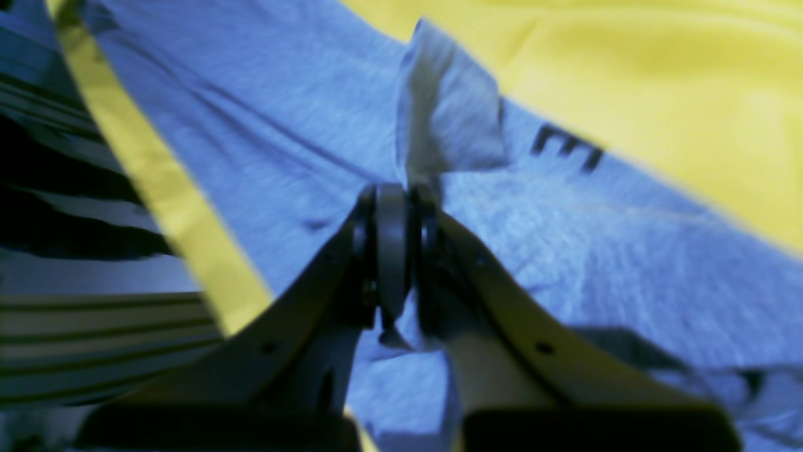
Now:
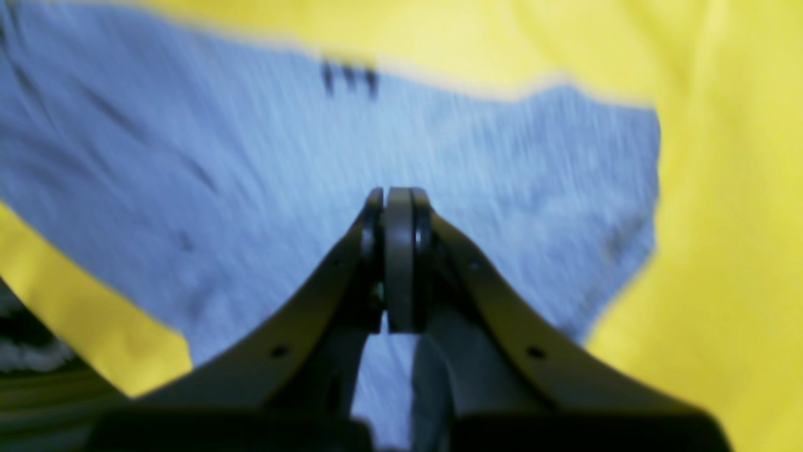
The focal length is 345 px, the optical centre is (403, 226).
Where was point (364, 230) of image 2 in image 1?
on the gripper
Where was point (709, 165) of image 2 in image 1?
out of view
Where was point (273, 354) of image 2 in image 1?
on the gripper
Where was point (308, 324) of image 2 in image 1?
on the gripper
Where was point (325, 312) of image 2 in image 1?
on the gripper
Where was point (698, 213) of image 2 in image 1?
out of view
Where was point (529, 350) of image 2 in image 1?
on the gripper
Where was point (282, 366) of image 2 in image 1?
on the gripper
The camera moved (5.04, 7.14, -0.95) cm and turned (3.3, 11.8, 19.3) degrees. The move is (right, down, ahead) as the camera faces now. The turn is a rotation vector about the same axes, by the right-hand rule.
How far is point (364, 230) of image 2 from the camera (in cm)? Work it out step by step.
In image 1: it moves with the camera, so can't triangulate
Estimated depth ≈ 9.6 cm
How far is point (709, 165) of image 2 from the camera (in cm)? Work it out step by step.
In image 1: out of view, so can't triangulate
Estimated depth ≈ 19.3 cm
